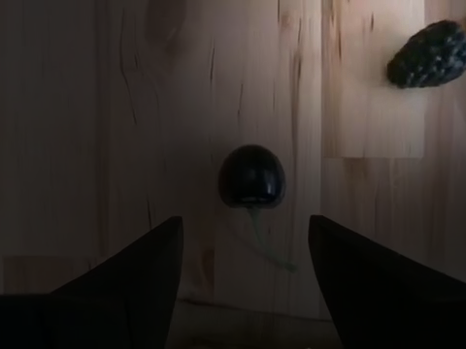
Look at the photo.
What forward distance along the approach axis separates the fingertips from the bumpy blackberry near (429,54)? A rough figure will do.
3 cm.

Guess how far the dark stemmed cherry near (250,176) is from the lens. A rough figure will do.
11 cm.

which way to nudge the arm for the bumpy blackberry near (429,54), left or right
Right.

